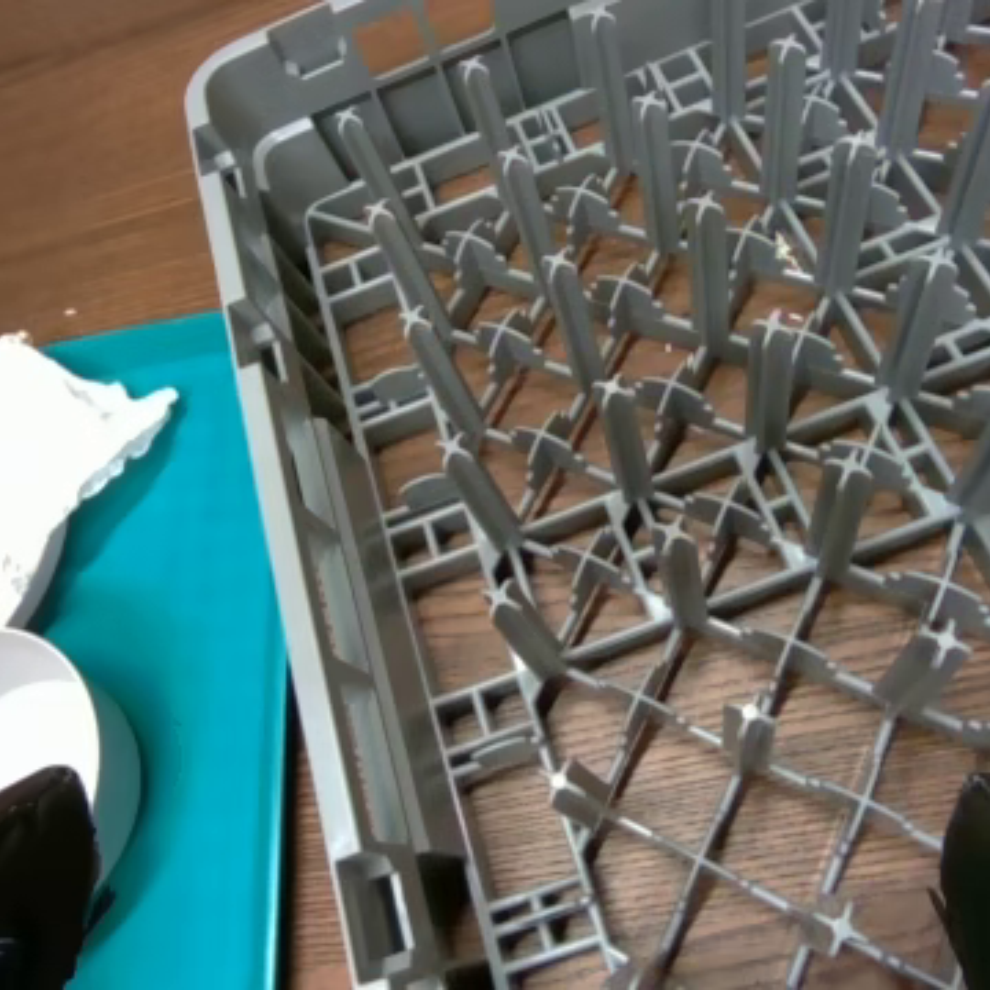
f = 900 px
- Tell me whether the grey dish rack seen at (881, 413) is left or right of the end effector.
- Pretty sure it's right.
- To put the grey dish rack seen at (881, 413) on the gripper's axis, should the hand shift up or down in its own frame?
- Move down.
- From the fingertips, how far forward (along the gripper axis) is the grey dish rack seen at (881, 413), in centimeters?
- 24.2 centimeters or so.
